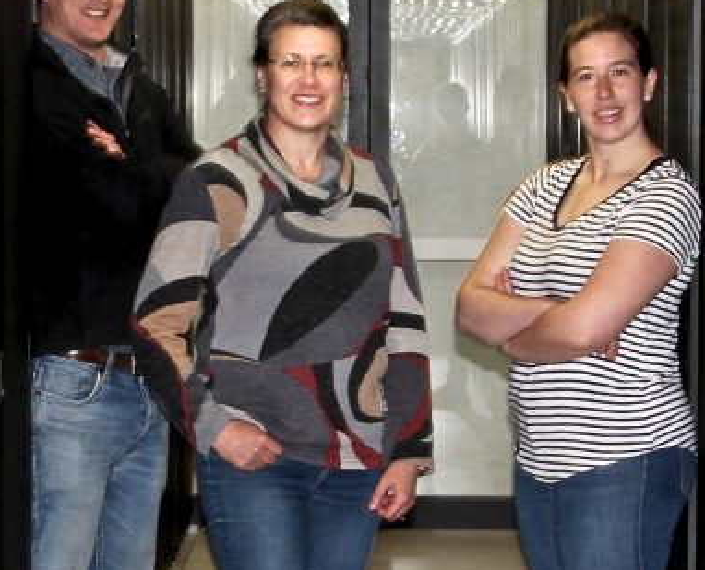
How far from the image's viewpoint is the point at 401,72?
814 cm

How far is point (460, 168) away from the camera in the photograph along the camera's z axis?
8.14m

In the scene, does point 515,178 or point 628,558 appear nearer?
point 628,558

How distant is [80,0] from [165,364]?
79 centimetres

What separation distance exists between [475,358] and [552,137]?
1.02 metres

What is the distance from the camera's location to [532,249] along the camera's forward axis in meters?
3.87

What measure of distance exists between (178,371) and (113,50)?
82 centimetres

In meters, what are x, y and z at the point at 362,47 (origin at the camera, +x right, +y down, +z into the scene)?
(0.04, -0.95, 8.11)

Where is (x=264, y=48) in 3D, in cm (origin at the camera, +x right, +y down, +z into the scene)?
(-15, -41, 350)

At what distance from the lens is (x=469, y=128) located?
813cm

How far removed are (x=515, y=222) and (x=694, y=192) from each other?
396mm

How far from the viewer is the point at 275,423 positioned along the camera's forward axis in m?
3.38

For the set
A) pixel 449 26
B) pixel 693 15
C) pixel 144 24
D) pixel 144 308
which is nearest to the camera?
pixel 144 308

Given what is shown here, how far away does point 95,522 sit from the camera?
3789 mm

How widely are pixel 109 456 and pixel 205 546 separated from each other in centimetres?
414

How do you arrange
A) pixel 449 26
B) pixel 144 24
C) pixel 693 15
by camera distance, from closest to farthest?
1. pixel 693 15
2. pixel 144 24
3. pixel 449 26

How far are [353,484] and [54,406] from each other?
2.09ft

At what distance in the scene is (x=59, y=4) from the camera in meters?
3.78

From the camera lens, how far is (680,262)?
3.62 metres

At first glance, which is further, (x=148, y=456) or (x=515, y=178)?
(x=515, y=178)

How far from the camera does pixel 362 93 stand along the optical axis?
319 inches

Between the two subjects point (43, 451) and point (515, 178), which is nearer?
point (43, 451)

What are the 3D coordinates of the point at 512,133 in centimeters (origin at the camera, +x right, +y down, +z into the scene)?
(64, -60, 810)
